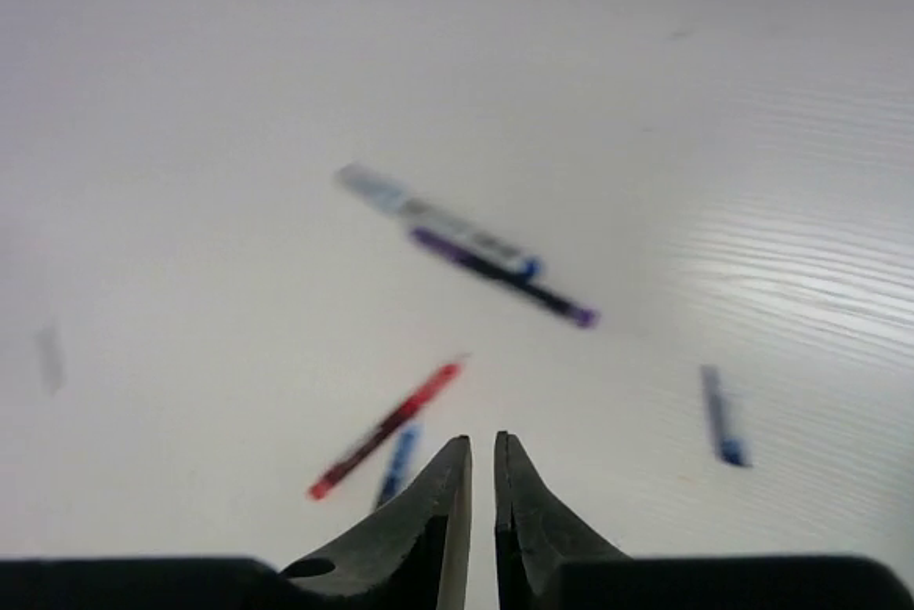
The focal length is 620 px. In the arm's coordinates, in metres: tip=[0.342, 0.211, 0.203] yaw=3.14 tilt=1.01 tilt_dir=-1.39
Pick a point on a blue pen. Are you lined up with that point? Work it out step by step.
Blue pen: at (392, 488)
Spot straight below the gripper: (593, 440)
Gap right in the picture ≈ -0.002 m
Gap up in the picture ≈ -0.006 m
Picture right, in the arm's axes = (cos(yaw), sin(yaw)) = (cos(3.14), sin(3.14)) = (-1.000, 0.002)
Picture up, in the arm's axes = (-sin(yaw), cos(yaw)) = (-0.002, -1.000)
Move = gap right × picture right + gap up × picture up = -0.002 × (-1.000, 0.002) + (-0.006) × (-0.002, -1.000) = (0.002, 0.006) m
Target = tip + move = (0.342, 0.211) + (0.002, 0.006) = (0.344, 0.217) m
Distance to move = √(0.002² + 0.006²) = 0.006 m
Lined up (within 0.02 m)? 0.006 < 0.02, so yes
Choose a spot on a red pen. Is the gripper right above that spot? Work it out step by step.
Red pen: at (444, 375)
Spot straight below the gripper: (593, 440)
Gap right in the picture ≈ -0.080 m
Gap up in the picture ≈ 0.036 m
Picture right, in the arm's axes = (cos(yaw), sin(yaw)) = (cos(3.14), sin(3.14)) = (-1.000, 0.002)
Picture up, in the arm's axes = (-sin(yaw), cos(yaw)) = (-0.002, -1.000)
Move = gap right × picture right + gap up × picture up = -0.080 × (-1.000, 0.002) + 0.036 × (-0.002, -1.000) = (0.080, -0.036) m
Target = tip + move = (0.342, 0.211) + (0.080, -0.036) = (0.422, 0.175) m
Distance to move = √(0.080² + (-0.036)²) = 0.088 m
Lined up (within 0.02 m)? 0.088 ≥ 0.02, so no
